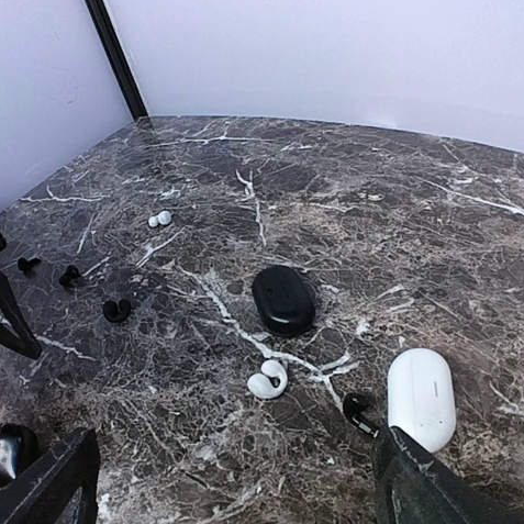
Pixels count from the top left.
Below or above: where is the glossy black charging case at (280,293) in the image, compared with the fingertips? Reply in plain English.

In the image, the glossy black charging case at (280,293) is above the fingertips.

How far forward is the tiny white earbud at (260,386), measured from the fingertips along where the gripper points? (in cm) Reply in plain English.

Close to 11.2 centimeters.

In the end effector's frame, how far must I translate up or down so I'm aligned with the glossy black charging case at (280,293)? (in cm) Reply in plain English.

The up/down offset of the glossy black charging case at (280,293) from the tool axis, in the gripper frame, is 5.1 centimeters down.

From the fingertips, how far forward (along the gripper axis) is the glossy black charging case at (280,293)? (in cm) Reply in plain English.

Something like 17.2 centimeters.

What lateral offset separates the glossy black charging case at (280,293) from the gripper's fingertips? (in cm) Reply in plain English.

For the glossy black charging case at (280,293): 3.2 centimeters right.

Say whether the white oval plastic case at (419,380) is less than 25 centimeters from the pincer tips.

Yep

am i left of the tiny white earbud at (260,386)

Yep

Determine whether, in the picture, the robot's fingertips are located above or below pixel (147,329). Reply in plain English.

The robot's fingertips appear below pixel (147,329) in the picture.

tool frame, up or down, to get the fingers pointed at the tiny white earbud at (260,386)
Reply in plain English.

In the gripper's own frame, the vertical direction toward the tiny white earbud at (260,386) is down.

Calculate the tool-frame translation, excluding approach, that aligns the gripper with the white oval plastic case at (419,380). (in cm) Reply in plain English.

The sideways and vertical offset from the gripper's axis to the white oval plastic case at (419,380) is 10.5 centimeters right and 5.6 centimeters down.

